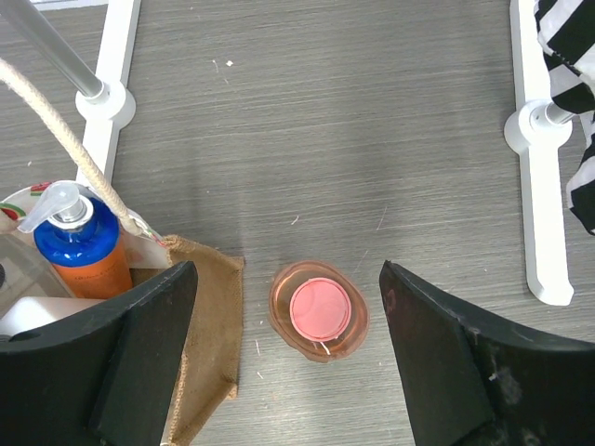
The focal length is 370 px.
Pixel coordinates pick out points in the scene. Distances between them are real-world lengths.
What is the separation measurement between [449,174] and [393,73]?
0.14 m

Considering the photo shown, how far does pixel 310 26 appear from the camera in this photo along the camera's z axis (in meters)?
0.44

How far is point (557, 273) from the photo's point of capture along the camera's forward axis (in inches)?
13.86

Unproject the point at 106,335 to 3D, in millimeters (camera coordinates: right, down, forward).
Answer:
(-41, 24, 80)

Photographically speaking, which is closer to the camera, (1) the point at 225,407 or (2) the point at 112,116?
(1) the point at 225,407

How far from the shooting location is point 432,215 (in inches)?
15.27

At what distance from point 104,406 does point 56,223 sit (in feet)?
0.66

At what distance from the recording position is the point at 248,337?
14.51 inches

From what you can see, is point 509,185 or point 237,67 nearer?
point 509,185

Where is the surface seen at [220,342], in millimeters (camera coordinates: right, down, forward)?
(-60, 97, 306)

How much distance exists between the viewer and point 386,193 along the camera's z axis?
1.295 ft

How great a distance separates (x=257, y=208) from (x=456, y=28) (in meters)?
0.32

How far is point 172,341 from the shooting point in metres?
0.12

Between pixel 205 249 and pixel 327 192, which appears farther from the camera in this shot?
pixel 327 192

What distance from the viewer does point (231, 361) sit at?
35.4 cm

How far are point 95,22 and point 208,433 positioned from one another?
19.72 inches

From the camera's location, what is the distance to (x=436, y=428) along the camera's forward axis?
93mm

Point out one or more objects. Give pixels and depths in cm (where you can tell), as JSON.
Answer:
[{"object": "black-and-white striped cloth", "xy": [583, 190]}, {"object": "bag", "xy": [208, 326], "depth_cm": 26.9}]
